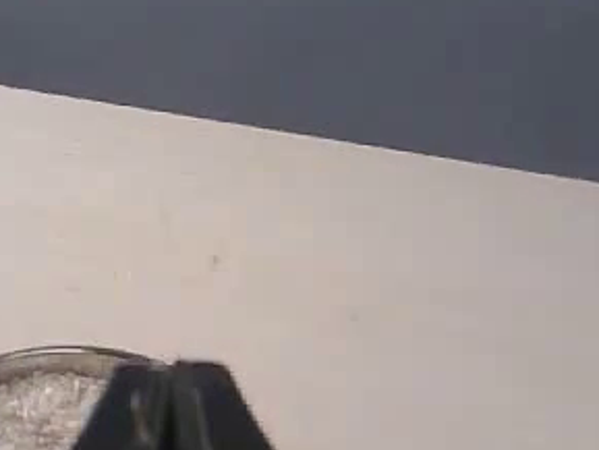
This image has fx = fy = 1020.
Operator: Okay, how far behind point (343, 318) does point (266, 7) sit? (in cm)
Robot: Approx. 39.0 centimeters
